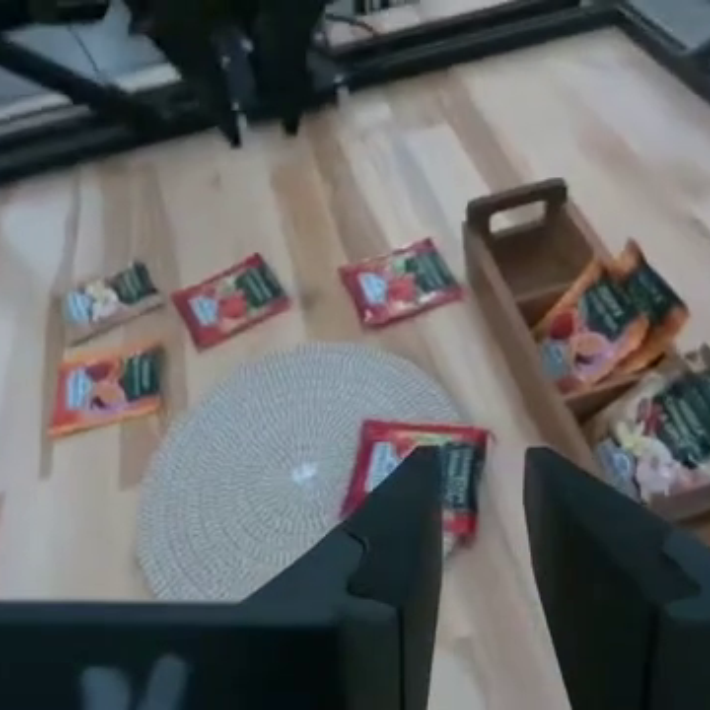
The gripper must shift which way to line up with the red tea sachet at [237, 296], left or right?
Left

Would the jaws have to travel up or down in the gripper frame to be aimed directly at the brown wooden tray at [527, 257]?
Down

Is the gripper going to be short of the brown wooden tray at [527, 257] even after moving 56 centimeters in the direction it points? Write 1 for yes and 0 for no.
0

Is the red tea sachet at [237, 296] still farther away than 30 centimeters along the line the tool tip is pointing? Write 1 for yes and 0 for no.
1

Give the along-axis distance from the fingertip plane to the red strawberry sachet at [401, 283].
Approximately 36.0 centimeters

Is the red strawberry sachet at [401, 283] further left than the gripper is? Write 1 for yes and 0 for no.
1

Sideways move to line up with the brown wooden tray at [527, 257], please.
Right 6.4 centimeters

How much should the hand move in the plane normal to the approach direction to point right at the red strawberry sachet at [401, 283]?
Left 2.7 centimeters, then down 5.6 centimeters

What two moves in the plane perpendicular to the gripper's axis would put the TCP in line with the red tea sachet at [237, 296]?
Left 15.1 centimeters, then down 6.9 centimeters

